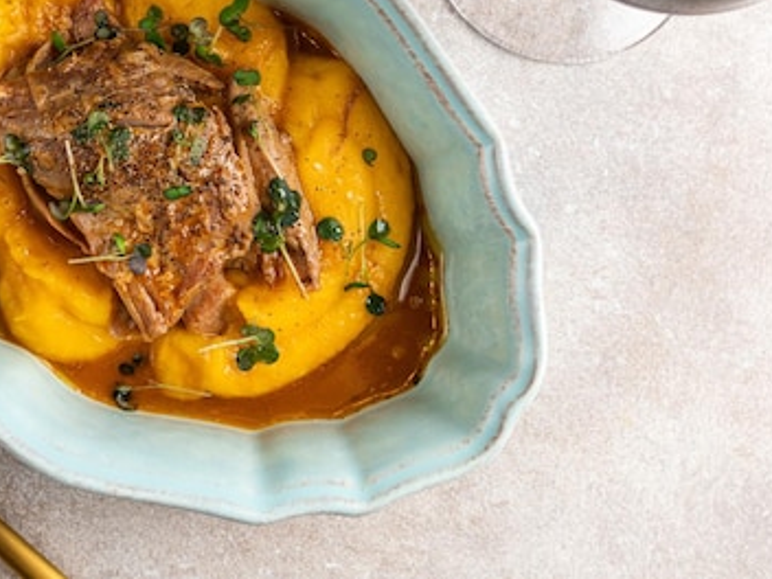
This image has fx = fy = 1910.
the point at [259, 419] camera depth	579 mm
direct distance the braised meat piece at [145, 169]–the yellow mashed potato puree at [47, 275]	44 mm
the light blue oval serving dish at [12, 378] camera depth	566 mm
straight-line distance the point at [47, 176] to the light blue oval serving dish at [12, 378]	61 mm
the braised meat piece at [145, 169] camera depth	563 mm
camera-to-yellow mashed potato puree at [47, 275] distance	572 mm
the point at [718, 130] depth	597 mm
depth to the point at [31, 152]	563 mm
